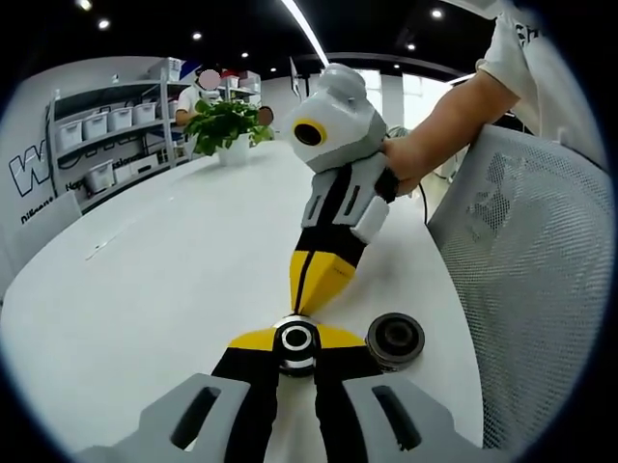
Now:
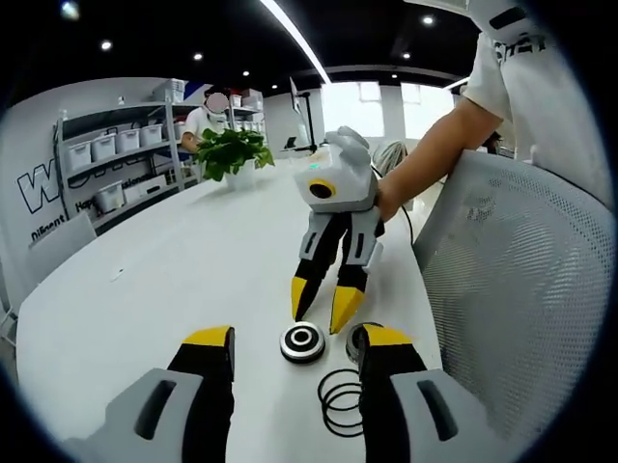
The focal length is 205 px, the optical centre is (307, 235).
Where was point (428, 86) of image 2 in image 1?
[430, 79]
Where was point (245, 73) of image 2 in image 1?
[244, 55]
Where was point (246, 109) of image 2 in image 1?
[243, 90]
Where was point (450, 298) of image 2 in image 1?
[474, 284]
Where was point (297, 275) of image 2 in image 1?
[298, 248]
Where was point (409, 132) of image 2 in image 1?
[408, 123]
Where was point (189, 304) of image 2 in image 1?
[162, 283]
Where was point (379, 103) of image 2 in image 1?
[379, 92]
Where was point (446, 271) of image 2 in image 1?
[468, 253]
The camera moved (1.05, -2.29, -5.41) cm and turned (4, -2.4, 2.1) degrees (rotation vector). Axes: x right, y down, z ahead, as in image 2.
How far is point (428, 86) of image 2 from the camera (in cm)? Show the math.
In image 1: (430, 79)
Lens distortion: too large to triangulate
Depth by eye ≈ 369.6 cm
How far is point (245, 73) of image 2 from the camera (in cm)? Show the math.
In image 1: (244, 55)
Lens distortion: too large to triangulate
Depth by eye ≈ 336.4 cm
